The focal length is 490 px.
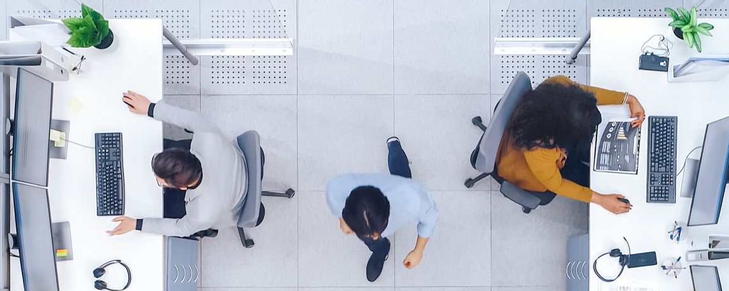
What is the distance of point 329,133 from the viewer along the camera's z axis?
3.10m

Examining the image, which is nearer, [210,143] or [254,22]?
[210,143]

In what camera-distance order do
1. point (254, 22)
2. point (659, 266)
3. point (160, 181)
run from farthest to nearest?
point (254, 22) > point (659, 266) > point (160, 181)

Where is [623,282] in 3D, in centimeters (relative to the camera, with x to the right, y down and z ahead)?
(125, 67, 246)

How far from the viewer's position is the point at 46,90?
2294mm

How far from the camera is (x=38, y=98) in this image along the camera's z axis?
226 cm

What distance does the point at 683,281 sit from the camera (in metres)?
2.47

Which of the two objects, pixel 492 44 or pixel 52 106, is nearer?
pixel 52 106

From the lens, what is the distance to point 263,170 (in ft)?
9.99

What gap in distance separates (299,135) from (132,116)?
3.40 ft

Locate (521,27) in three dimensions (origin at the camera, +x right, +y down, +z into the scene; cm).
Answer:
(96, -73, 311)

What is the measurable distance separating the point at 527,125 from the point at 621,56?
841mm

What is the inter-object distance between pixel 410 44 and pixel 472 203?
1.08 meters

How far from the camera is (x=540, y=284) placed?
3130 millimetres

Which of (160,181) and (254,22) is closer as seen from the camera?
(160,181)

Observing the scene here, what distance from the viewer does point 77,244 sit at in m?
2.33

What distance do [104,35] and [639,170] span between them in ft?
8.89

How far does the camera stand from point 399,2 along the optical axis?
3.17 meters

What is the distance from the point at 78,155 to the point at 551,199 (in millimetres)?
2507

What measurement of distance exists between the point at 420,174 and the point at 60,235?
2.05 m

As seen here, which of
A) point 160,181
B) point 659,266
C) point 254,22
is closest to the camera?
point 160,181

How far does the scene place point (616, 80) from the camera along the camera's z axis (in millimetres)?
2574

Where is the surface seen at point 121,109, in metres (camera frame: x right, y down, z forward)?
(-1.24, -0.18, 2.40)
